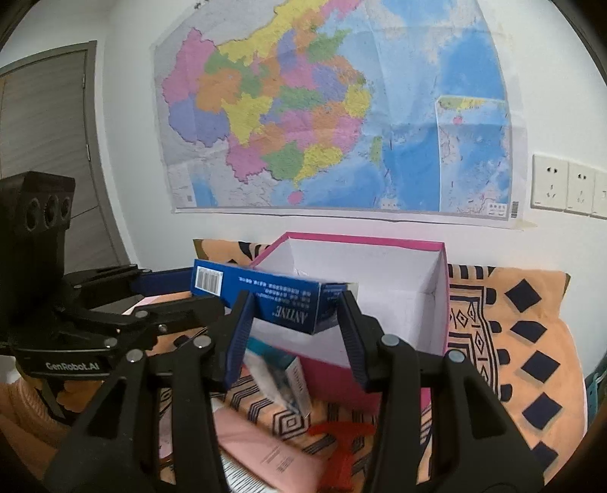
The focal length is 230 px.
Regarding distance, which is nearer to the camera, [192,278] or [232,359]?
[232,359]

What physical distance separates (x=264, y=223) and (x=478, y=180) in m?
0.449

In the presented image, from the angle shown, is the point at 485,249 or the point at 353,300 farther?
the point at 485,249

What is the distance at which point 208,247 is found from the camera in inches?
25.27

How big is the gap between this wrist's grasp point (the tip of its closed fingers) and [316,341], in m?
0.207

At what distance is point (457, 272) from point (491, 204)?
0.129 meters

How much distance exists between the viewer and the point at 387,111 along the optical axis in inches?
12.15

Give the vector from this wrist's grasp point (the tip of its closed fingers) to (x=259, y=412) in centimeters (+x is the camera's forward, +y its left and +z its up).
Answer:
(10.1, 4.5, -18.2)

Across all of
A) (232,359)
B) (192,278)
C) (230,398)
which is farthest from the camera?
(230,398)

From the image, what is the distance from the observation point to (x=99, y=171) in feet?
3.227

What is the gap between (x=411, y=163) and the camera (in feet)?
1.067

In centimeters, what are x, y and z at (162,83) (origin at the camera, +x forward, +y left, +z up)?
(54.2, 42.6, 50.1)

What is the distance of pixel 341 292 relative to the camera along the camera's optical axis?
11.2 cm

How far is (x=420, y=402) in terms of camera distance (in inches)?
1.80

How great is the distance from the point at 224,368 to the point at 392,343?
0.192ft

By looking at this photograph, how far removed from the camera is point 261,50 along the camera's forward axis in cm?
36.0

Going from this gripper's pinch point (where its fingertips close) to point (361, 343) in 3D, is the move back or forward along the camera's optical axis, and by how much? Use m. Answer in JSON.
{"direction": "back", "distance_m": 0.052}

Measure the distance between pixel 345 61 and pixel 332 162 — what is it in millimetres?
188

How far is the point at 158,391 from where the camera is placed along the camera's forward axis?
59 millimetres

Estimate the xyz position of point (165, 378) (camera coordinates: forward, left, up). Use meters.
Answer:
(0.058, 0.042, -0.046)

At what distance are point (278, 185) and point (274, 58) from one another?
0.268 m

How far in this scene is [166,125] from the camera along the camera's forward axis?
604 mm

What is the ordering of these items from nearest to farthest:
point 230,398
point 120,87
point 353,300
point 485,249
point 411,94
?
point 353,300, point 230,398, point 411,94, point 485,249, point 120,87

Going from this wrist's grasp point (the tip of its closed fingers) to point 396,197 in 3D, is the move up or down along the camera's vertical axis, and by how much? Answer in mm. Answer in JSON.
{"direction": "up", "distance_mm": 105}

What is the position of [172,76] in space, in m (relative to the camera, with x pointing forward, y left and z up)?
(0.509, 0.367, 0.487)

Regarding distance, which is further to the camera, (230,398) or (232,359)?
(230,398)

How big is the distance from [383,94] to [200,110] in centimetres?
44.9
